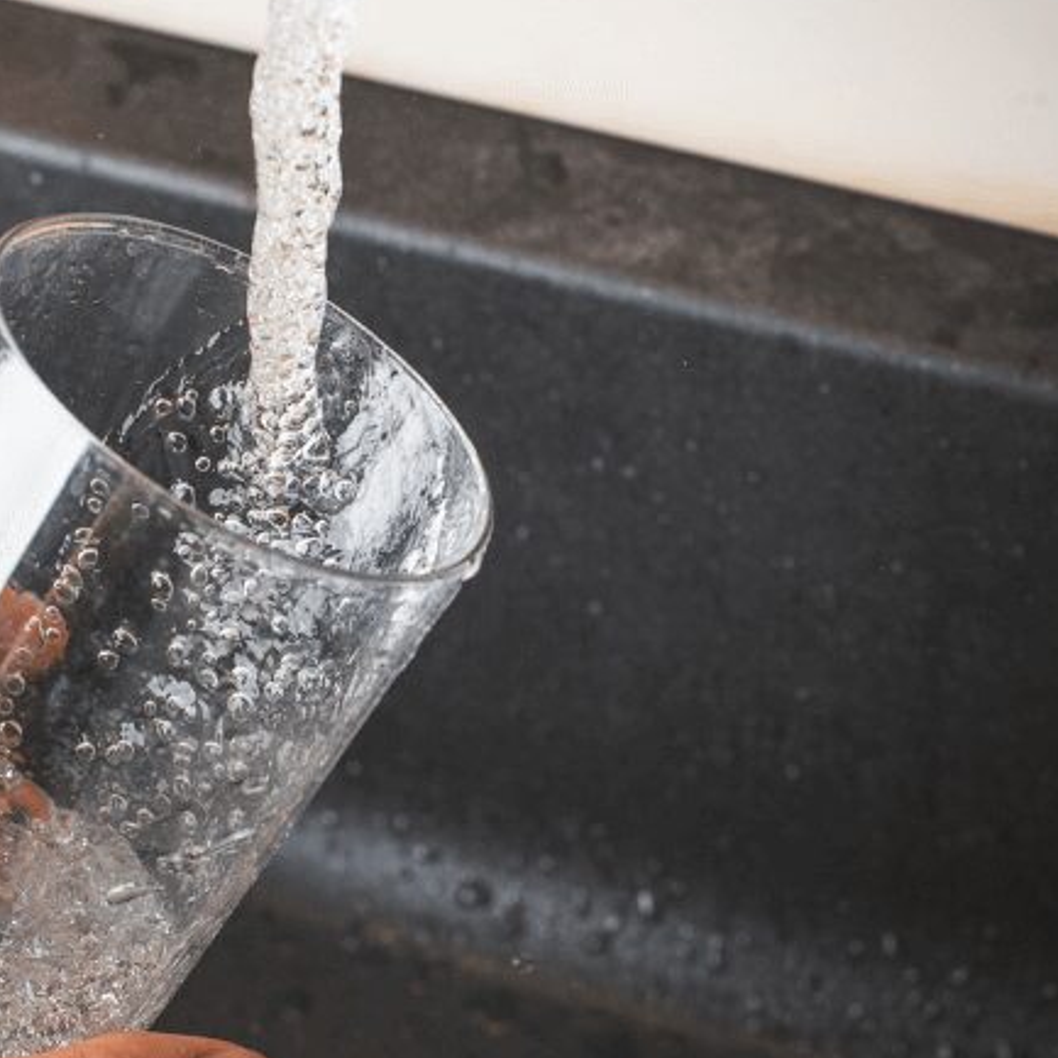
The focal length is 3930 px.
- how long is the thing, the glass rim located at (191, 509)
In inches, please. Round it.
- Roughly 3 inches.
- Need depth of the glass rim located at (191, 509) from the camera. In inches, please. Round it.
- It's 18 inches away.
- Depth estimate for the drinking glass located at (76, 685), please. In inches, please. Round it.
- 19 inches or so.
